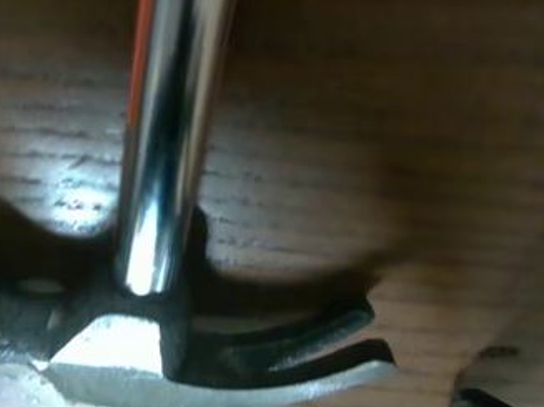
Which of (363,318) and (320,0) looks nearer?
(320,0)

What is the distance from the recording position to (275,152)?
7.4 cm

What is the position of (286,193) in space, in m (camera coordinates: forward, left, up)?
(0.078, -0.002, 0.001)

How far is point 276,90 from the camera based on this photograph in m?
0.070

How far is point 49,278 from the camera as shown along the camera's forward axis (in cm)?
8.1

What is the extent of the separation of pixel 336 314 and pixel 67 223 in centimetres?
4.4

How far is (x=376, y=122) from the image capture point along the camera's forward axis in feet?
0.241

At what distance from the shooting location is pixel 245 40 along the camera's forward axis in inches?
2.62

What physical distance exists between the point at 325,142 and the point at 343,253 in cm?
1.9

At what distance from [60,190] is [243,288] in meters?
0.032

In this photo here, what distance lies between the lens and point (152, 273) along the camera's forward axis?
0.072 m

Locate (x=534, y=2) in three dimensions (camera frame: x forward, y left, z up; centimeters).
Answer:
(6.8, -2.9, 2.3)

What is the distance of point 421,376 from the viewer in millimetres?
98

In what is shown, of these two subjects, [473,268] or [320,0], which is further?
[473,268]

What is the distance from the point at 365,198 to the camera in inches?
3.11

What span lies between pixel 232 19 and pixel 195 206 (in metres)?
0.027

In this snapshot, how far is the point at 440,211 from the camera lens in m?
0.081

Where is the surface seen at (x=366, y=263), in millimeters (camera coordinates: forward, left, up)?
(85, -14, -9)

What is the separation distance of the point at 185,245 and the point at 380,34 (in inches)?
1.42

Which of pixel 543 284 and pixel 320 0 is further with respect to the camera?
pixel 543 284

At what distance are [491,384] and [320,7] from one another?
73mm
